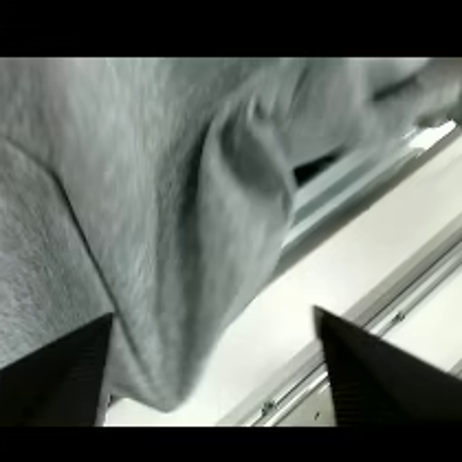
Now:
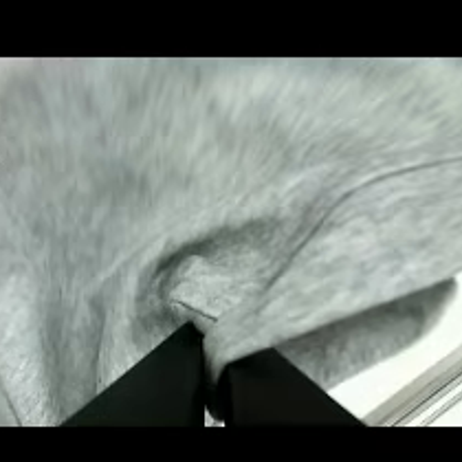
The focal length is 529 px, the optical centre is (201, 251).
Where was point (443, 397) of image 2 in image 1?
[432, 277]
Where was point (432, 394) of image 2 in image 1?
[423, 276]
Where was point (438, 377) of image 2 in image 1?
[428, 260]
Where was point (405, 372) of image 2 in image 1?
[402, 256]
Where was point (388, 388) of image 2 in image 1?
[387, 271]
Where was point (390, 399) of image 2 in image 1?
[389, 281]
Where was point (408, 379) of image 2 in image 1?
[404, 262]
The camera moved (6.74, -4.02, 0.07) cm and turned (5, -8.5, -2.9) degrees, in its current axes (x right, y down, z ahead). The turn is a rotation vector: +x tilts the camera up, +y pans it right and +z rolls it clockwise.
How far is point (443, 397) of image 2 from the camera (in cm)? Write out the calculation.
Same point in image 1: (432, 277)
Lens distortion: small
Without the rotation = (432, 277) rotated by (-5, 8.5, 2.9) degrees = (533, 343)
Parallax in x = 533 - 443 = 90 px
Pixels from centre = 533 - 201 = 332 px
Depth = (focal length · move right - pixels from centre · move ahead) / parallax = (529 · 6.74 - 332 · 0.07) / 90 = (3565.46 - 23.24) / 90 = 3542.22 / 90 = 39.4 cm
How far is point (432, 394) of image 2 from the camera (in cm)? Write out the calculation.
Same point in image 1: (423, 276)
Lens distortion: small
Without the rotation = (423, 276) rotated by (-5, 8.5, 2.9) degrees = (522, 341)
Parallax in x = 522 - 432 = 90 px
Pixels from centre = 522 - 201 = 321 px
Depth = (focal length · move right - pixels from centre · move ahead) / parallax = (529 · 6.74 - 321 · 0.07) / 90 = (3565.46 - 22.47) / 90 = 3542.99 / 90 = 39.4 cm
